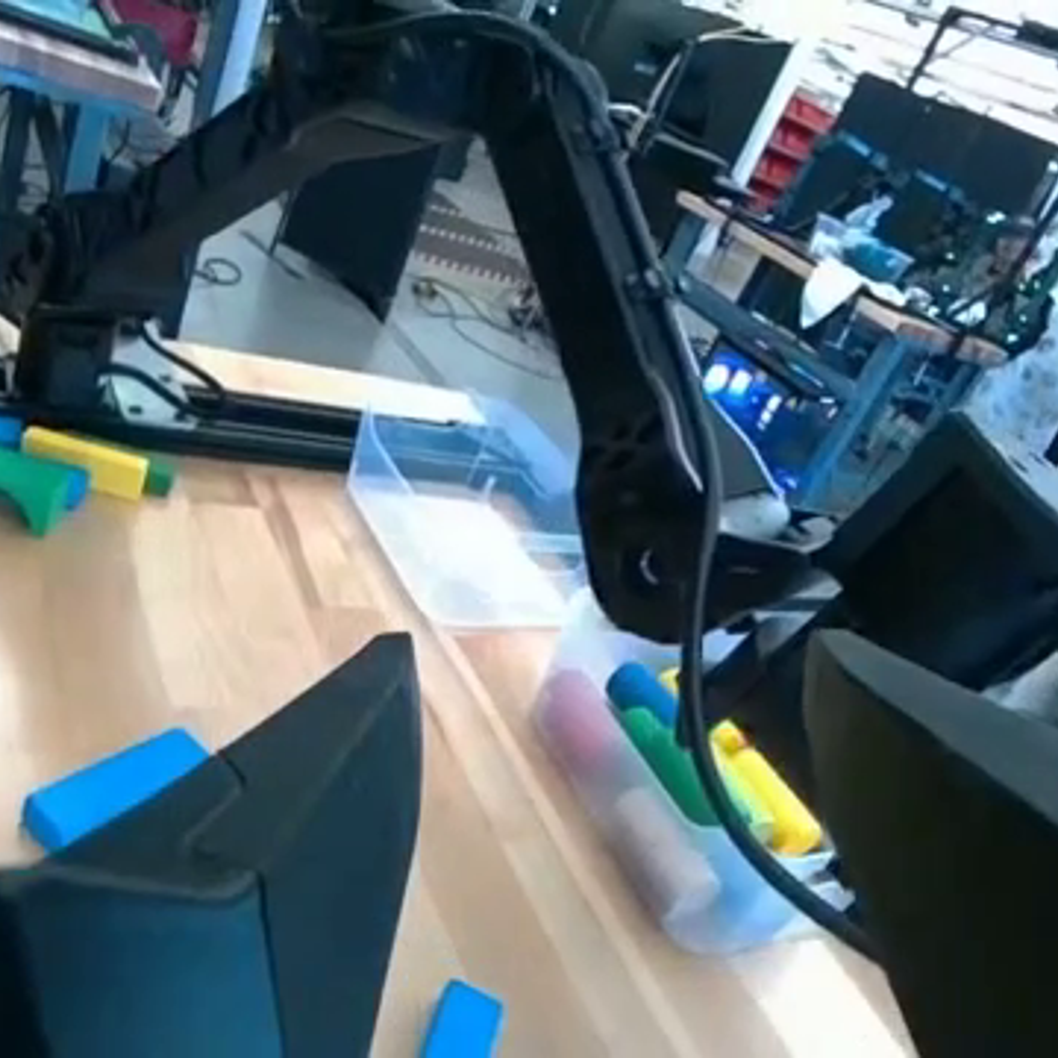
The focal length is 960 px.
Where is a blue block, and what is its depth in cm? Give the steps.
Pixel: (98, 792)
Edge pixels: (25, 831), (199, 744)
Span in pixels = sqrt((199 - 25)^2 + (831 - 744)^2) = 195 px
True span: about 7.8 cm
Depth = focal length * true span / span in pixels = 960 * 7.8 / 195 = 38.4 cm
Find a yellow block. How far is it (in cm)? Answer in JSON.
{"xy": [119, 468], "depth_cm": 59.4}
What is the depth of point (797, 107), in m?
4.50
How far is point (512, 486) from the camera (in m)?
0.80
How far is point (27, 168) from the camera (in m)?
2.52
